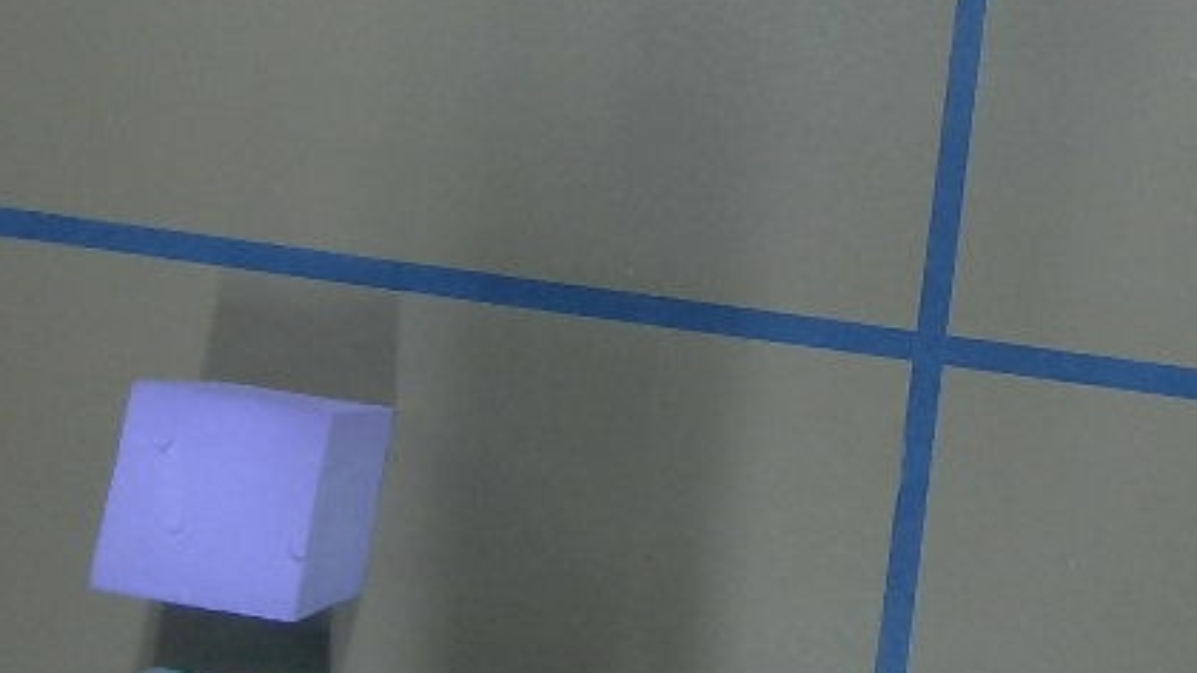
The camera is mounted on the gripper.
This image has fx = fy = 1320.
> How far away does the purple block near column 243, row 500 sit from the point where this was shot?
~37.8 cm
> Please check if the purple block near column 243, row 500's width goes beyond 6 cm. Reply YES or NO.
YES
